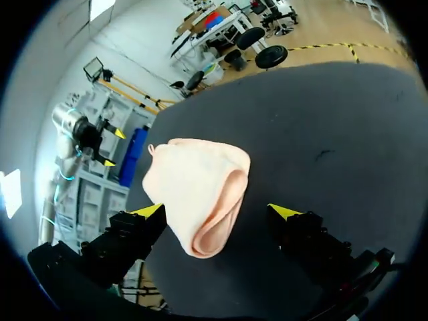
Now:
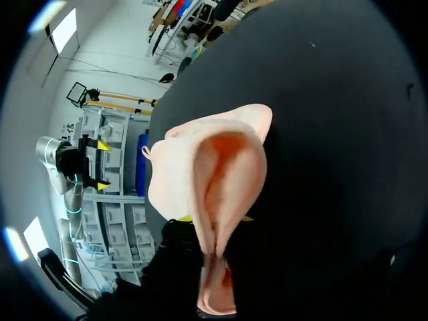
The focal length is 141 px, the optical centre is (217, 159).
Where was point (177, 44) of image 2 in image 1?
[196, 54]
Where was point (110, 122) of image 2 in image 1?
[113, 107]
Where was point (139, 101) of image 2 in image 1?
[145, 97]
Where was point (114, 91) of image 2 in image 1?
[125, 78]
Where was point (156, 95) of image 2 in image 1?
[162, 97]
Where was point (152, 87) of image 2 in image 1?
[161, 88]
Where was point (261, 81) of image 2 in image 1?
[238, 129]
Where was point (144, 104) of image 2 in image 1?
[149, 101]
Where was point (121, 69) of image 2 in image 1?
[139, 60]
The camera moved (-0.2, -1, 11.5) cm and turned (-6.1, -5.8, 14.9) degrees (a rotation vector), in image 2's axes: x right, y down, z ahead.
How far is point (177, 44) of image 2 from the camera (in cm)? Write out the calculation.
Match in image 1: (196, 54)
Lens distortion: too large to triangulate
Depth ≈ 185.3 cm
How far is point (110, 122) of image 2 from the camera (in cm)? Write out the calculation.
Match in image 1: (113, 107)
Lens distortion: too large to triangulate
Depth ≈ 152.3 cm
